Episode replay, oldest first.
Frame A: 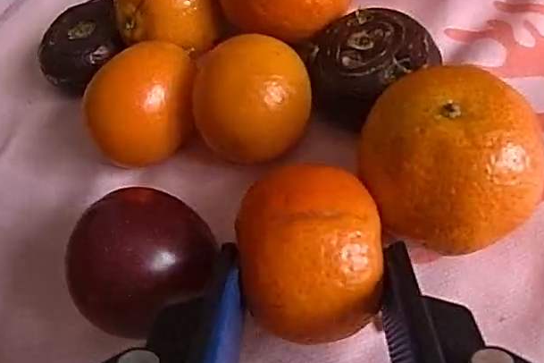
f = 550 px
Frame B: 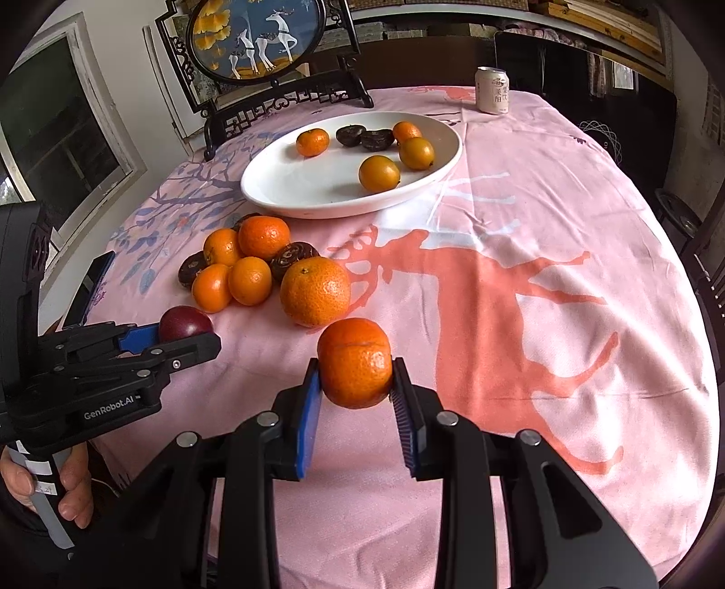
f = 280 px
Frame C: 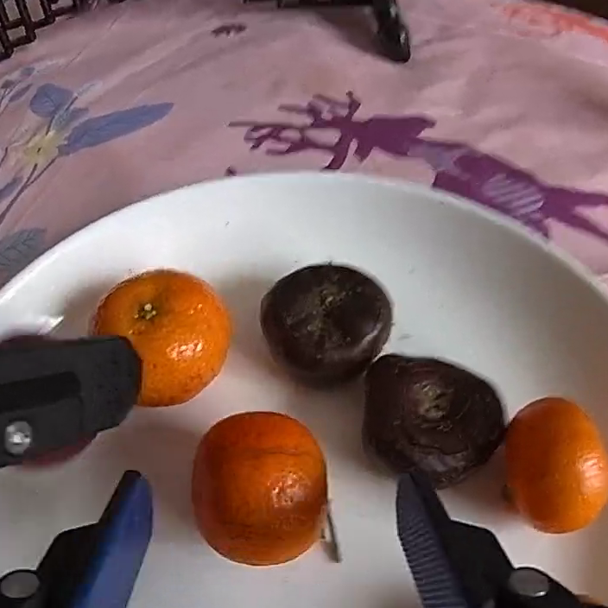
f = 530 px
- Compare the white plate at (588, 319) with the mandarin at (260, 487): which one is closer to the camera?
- the mandarin
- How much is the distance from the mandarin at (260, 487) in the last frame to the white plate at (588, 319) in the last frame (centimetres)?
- 12.0 centimeters
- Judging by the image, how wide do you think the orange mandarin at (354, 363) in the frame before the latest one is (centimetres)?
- 2.9 centimeters
